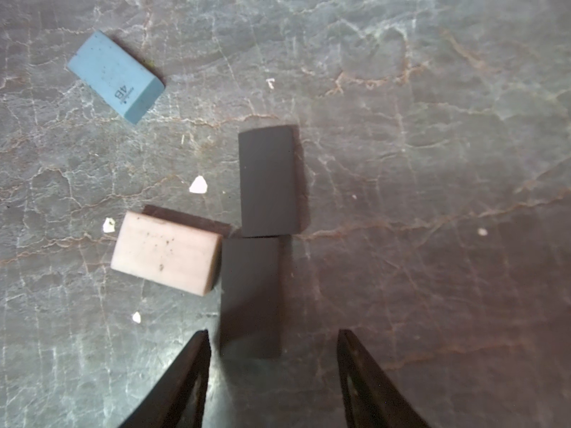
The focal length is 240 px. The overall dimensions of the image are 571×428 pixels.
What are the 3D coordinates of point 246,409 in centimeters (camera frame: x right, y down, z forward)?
(-1.7, 7.6, 10.1)

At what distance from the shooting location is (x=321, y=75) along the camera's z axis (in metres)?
0.12

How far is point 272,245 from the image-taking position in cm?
9.9

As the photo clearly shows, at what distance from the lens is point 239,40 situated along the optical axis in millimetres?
123

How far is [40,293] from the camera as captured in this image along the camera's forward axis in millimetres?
111

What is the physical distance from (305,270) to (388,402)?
0.169ft

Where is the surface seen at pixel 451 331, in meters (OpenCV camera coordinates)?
(0.067, 0.044, 0.101)

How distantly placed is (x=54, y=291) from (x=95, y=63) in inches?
4.22

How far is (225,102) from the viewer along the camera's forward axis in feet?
0.39

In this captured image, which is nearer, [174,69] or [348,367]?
[348,367]

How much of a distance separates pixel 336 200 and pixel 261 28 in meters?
0.09

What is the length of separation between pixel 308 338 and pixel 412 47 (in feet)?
0.44

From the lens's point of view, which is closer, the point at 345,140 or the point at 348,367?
the point at 348,367

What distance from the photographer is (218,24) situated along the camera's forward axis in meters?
0.12

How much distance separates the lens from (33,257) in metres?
0.11

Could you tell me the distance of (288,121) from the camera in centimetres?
11.6

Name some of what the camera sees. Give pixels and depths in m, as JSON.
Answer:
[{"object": "dark eraser", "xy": [251, 296], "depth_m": 0.097}, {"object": "table", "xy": [454, 148], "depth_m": 0.110}]
